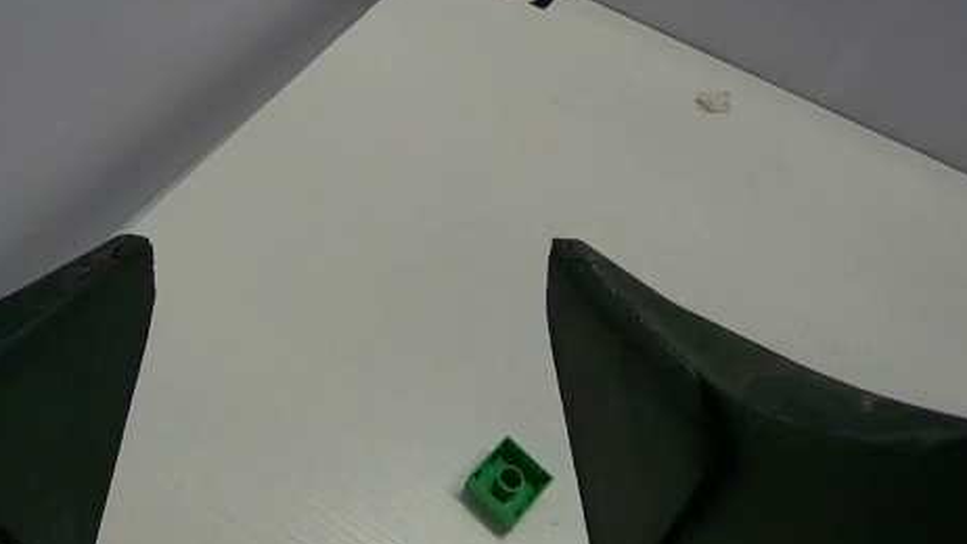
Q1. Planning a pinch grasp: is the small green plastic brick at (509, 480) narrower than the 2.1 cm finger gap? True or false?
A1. False.

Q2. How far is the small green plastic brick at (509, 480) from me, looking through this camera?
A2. Somewhere near 42.8 cm.

